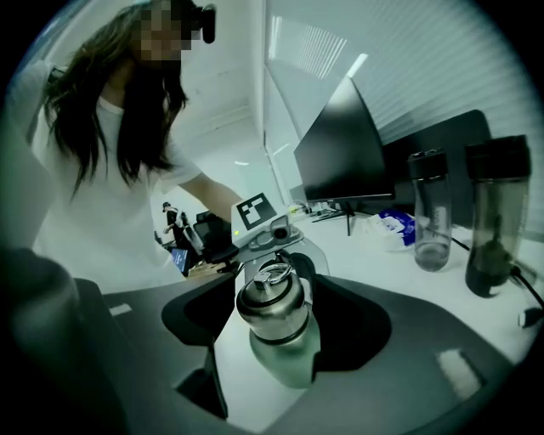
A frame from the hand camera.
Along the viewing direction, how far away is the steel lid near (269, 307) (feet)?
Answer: 0.2
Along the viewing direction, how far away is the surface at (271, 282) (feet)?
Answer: 0.3
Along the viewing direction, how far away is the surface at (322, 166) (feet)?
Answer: 1.8
